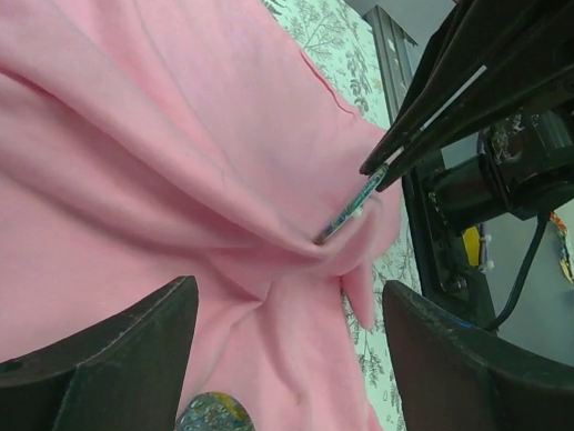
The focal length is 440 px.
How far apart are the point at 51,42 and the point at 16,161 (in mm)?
50

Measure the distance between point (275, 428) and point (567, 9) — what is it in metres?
0.201

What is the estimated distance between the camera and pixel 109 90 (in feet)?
0.582

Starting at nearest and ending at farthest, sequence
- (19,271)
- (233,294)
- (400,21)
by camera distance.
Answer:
(19,271)
(233,294)
(400,21)

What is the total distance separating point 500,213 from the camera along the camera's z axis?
0.400 m

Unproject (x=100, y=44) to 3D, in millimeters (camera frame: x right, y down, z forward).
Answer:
(-97, -89, 230)

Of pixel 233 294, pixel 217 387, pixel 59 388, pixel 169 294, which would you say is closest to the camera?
pixel 59 388

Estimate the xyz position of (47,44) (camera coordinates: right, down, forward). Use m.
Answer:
(-0.096, -0.068, 0.176)

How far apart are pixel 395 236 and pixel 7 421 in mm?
332

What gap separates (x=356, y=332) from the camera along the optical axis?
0.280 metres

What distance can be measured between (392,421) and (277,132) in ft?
0.675

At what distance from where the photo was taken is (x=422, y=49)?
0.630 meters

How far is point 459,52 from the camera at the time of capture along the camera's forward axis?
15.1cm

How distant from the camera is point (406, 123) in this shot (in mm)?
166

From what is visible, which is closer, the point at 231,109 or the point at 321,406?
the point at 321,406

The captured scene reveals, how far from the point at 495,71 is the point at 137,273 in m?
0.161

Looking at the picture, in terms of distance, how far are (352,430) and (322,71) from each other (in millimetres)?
297

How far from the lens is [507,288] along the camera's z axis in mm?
503

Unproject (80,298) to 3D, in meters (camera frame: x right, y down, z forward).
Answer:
(-0.081, 0.033, 0.170)

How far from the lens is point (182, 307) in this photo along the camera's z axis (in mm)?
128

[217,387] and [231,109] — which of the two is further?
[231,109]

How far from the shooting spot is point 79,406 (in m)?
0.066

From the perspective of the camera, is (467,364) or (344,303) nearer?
(467,364)
